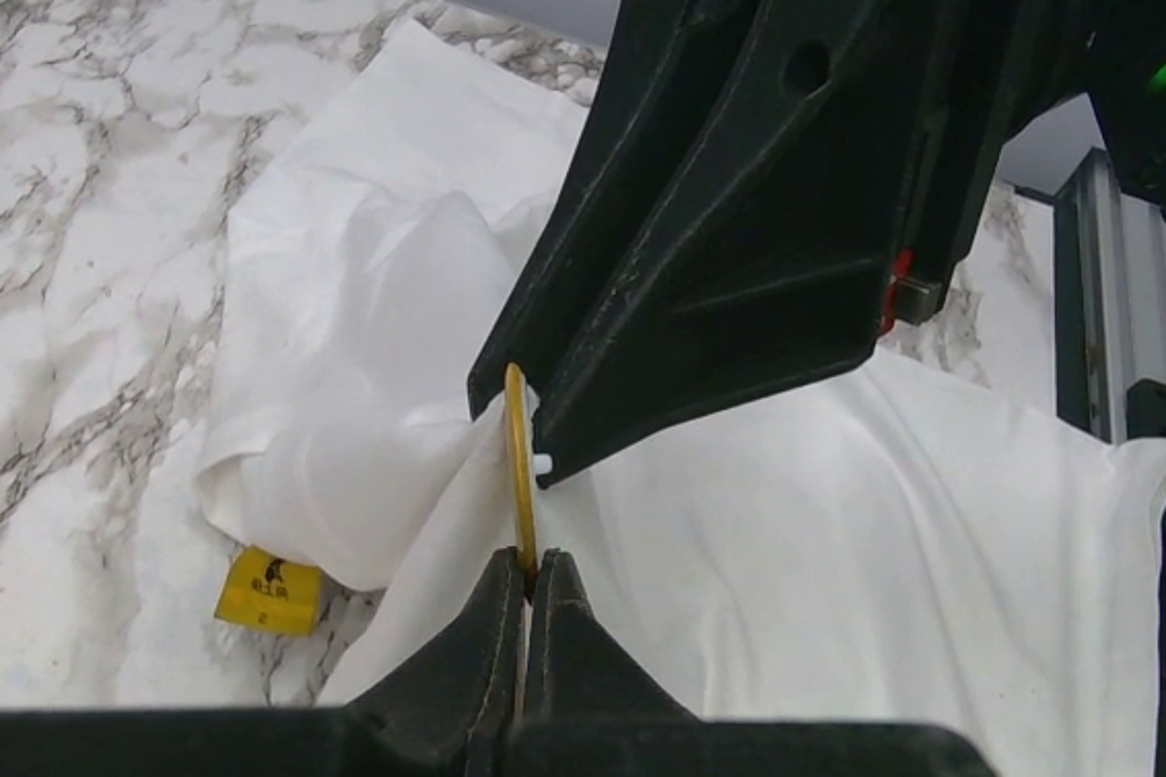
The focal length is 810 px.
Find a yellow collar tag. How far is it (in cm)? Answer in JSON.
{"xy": [270, 594], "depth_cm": 32.3}
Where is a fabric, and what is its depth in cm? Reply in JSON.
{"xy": [880, 543], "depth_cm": 41.4}
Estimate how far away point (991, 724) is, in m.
0.376
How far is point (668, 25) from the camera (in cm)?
14.9
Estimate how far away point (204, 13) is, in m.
0.532
